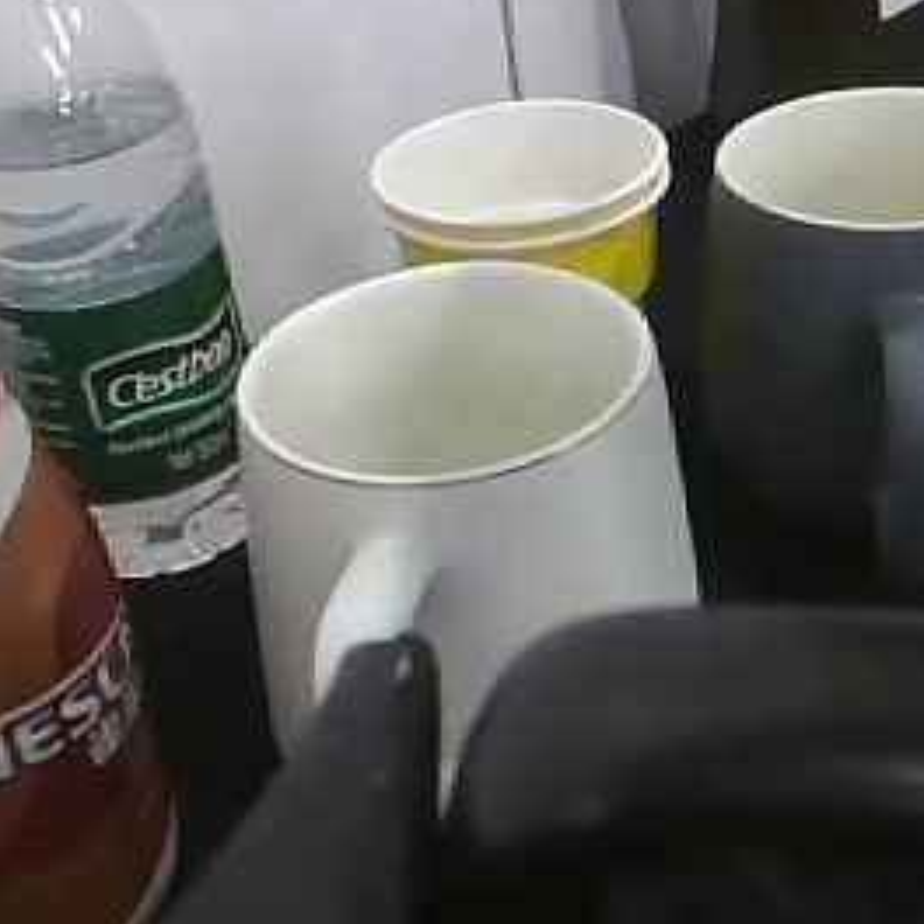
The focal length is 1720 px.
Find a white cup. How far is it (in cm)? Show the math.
Location: (453, 425)
Opposite edges: (255, 542), (681, 481)
Size in the image = √((681 − 255)² + (542 − 481)²) = 430 px
Real size ≈ 7.9 cm
Distance from the camera = focal length × real size ÷ size in the image = 1720 × 7.9 ÷ 430 = 31.6 cm
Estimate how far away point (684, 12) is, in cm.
60.0
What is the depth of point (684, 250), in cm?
50.7
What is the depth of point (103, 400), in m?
0.38
